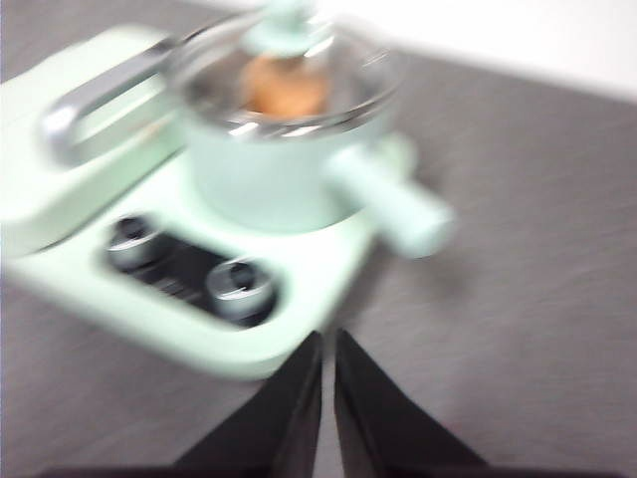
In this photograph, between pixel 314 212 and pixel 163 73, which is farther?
pixel 163 73

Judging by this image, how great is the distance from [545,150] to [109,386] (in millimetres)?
482

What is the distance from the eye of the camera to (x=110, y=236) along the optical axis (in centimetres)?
29.1

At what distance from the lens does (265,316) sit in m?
0.277

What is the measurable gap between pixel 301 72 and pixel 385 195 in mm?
115

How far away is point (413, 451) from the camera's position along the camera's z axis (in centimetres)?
6.9

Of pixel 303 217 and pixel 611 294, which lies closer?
pixel 303 217

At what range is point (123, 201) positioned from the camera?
13.40 inches

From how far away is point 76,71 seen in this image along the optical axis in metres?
0.410

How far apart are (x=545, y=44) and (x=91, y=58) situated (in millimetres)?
563

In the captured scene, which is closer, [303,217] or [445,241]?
[303,217]

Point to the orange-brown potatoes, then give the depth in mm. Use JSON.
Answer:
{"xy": [287, 89], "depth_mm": 307}

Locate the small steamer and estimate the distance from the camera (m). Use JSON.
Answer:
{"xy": [268, 179], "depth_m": 0.290}

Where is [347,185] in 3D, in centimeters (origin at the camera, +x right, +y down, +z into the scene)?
(1.4, -3.3, 28.7)

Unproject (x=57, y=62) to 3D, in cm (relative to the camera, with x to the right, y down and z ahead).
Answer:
(-25.4, -16.5, 42.4)

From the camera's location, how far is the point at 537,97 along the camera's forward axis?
585mm

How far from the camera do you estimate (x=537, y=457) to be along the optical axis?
10.92 inches

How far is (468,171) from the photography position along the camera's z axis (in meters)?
0.475

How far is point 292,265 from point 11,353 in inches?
8.03
